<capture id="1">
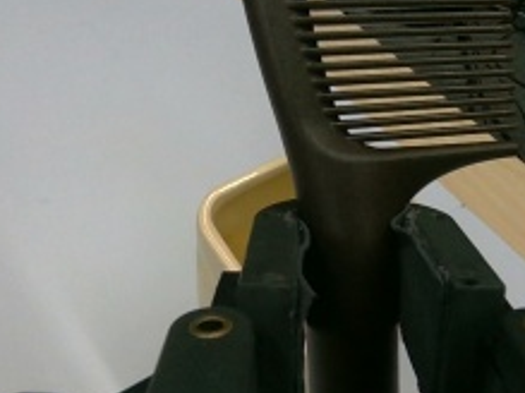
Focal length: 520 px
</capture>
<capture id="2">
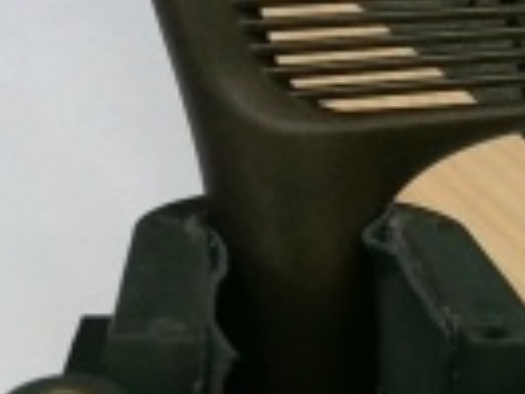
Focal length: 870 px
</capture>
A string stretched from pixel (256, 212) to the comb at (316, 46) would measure 2.0 cm.
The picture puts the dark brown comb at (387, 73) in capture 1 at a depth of 9.6 cm.
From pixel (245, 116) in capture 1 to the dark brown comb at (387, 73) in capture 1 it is 29.5 cm.
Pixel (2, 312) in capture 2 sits 26.6 cm from the camera.
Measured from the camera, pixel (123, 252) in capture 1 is 31.0 cm away.
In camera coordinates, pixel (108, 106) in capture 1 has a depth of 38.1 cm.
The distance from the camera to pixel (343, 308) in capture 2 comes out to 9.9 cm.
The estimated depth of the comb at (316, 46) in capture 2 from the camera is 9.8 cm.
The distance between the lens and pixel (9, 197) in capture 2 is 29.8 cm.
